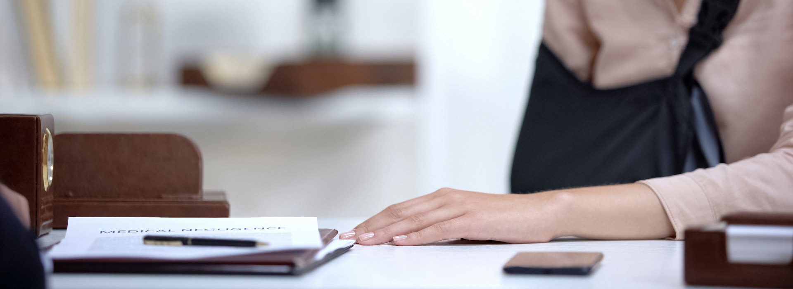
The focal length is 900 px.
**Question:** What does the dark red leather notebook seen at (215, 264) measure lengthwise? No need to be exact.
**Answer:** 10 inches.

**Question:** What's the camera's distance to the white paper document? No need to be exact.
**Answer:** 37 inches.

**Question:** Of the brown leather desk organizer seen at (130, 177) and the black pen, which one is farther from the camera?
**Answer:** The brown leather desk organizer.

